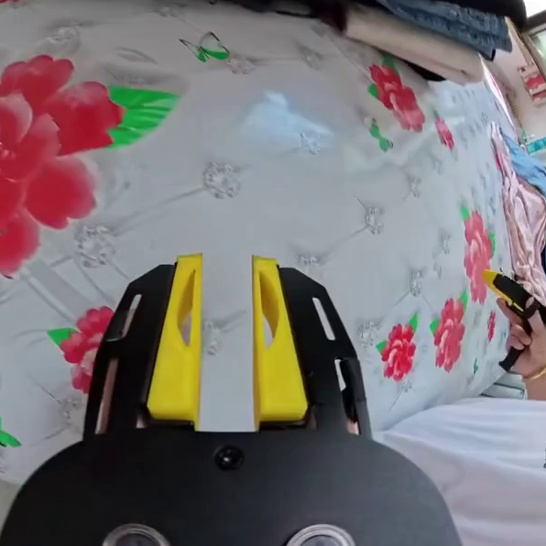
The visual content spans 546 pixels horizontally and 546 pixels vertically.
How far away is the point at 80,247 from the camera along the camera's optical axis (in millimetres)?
149

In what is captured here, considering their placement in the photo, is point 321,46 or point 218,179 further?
point 321,46

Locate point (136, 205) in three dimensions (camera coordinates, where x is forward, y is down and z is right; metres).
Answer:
(0.168, -0.050, -0.100)

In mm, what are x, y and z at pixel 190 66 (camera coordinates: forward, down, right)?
(184, -194, -71)

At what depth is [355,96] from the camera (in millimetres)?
288

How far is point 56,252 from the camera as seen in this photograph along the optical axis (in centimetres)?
14.0

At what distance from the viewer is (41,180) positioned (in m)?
0.13

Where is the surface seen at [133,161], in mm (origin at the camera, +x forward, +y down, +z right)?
(165, -85, -105)

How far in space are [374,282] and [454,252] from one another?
22.5cm

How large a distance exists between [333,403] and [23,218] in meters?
0.22

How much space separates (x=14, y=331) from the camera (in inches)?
4.80

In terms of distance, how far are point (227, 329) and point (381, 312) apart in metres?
0.18

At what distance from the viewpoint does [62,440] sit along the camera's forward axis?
13.0cm

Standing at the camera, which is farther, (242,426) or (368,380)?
(368,380)

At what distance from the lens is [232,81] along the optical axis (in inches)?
8.06

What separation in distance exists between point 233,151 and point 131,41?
0.508 feet

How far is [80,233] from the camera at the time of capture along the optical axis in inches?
5.85

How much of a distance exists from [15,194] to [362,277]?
0.33m

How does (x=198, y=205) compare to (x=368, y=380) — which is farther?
(x=368, y=380)

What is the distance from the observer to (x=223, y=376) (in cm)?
19.8

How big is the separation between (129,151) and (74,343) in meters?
0.15

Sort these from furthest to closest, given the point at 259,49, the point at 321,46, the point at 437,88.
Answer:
the point at 437,88, the point at 321,46, the point at 259,49

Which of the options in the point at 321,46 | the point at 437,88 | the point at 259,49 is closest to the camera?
the point at 259,49
